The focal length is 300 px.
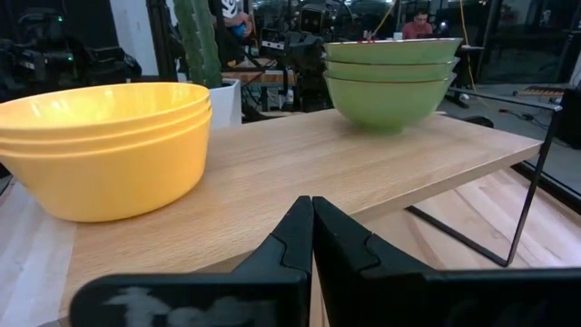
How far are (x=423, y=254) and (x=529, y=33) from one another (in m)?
5.296

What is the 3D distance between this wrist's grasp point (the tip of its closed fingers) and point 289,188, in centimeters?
8.5

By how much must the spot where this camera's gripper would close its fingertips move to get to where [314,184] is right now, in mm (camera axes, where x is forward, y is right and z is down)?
(89, 6, -4)

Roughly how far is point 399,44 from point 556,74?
219.55 inches

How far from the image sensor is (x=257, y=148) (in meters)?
0.260

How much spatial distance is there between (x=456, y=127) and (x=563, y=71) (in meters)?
5.491

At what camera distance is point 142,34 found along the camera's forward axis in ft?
11.137

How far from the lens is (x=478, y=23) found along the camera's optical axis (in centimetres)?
421.5

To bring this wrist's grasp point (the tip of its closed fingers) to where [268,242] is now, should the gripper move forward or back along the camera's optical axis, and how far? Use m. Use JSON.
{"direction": "back", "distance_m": 0.038}

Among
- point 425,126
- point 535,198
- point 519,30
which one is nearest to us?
point 425,126

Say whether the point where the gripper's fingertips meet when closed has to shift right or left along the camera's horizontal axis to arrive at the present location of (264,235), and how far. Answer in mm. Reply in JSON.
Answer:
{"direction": "left", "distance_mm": 23}

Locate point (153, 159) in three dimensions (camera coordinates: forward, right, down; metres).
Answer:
(0.150, -0.069, -0.002)

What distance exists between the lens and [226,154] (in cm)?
24.9

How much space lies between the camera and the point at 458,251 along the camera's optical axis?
1.140 feet

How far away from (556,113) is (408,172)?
14.8 centimetres

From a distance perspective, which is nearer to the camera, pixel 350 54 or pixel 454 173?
pixel 454 173

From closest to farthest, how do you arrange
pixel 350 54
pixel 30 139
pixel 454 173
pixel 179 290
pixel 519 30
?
pixel 179 290 → pixel 30 139 → pixel 454 173 → pixel 350 54 → pixel 519 30

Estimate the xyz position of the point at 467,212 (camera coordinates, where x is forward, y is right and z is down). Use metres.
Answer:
(0.421, 0.253, 0.070)

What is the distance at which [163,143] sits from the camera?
5.90 inches

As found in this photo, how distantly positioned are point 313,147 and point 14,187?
221mm

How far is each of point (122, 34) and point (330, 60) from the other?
3790 mm

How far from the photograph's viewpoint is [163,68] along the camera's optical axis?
72.5cm

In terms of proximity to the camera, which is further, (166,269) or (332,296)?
(166,269)

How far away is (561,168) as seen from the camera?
250.7 cm

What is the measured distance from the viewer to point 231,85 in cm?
59.8

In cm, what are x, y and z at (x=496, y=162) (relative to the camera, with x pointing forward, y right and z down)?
(22.7, 15.9, -0.1)

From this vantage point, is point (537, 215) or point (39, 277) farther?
point (537, 215)
